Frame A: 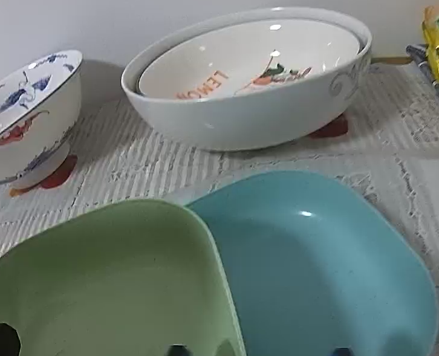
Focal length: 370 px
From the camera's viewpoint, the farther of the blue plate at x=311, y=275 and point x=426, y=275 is the blue plate at x=311, y=275.
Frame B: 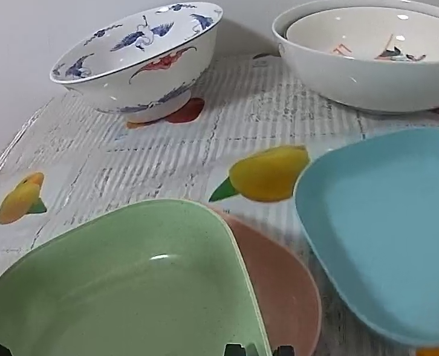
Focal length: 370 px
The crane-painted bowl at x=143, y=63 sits 28.6 centimetres from the camera.
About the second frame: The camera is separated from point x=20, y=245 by 28.3 centimetres.
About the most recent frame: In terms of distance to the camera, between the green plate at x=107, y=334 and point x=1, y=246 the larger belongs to point x=1, y=246.
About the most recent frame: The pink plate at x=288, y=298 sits 16.1 centimetres from the camera.
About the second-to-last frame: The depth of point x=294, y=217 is 20.6 centimetres.
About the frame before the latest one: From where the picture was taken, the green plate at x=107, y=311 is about 16.0 centimetres away.
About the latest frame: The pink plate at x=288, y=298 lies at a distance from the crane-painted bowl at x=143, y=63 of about 21.5 centimetres.
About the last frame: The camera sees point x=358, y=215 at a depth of 21.6 centimetres.
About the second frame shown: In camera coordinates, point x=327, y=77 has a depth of 27.1 centimetres.
